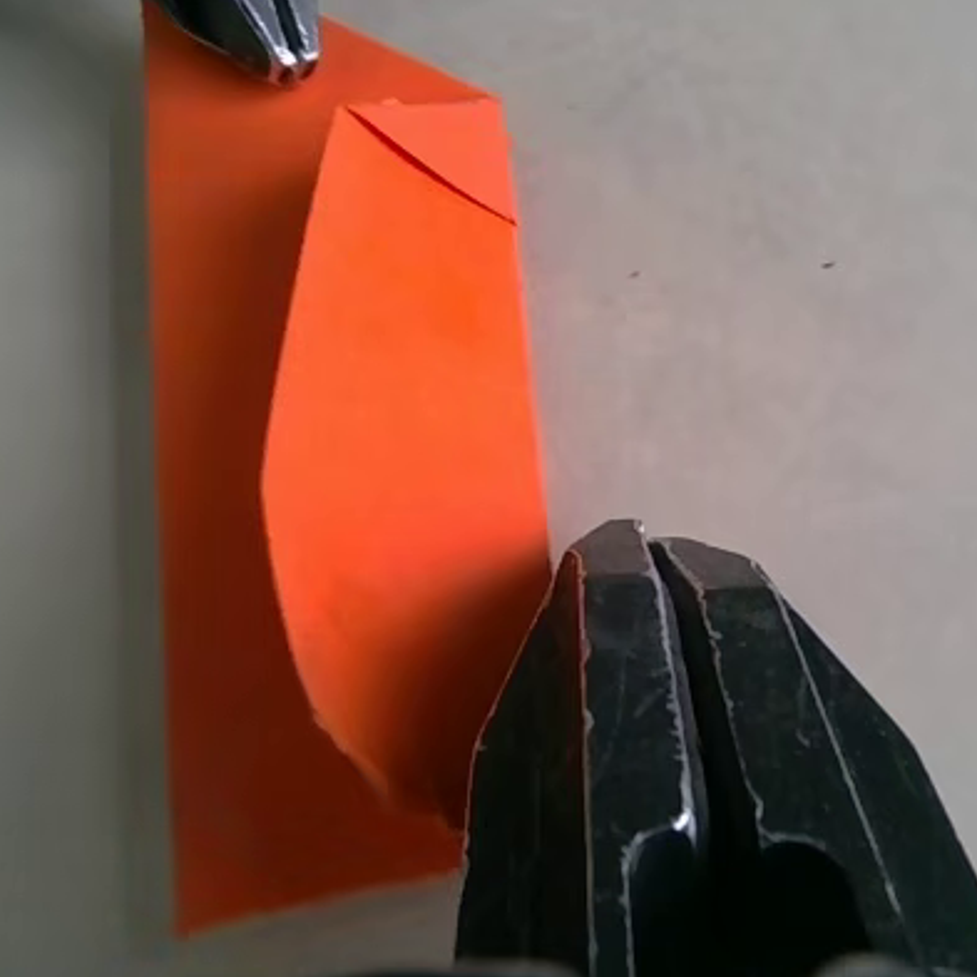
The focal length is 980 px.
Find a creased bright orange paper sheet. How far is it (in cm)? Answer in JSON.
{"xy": [351, 476], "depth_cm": 10.0}
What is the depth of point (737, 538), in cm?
11.5
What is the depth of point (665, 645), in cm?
7.0
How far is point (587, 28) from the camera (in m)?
0.166
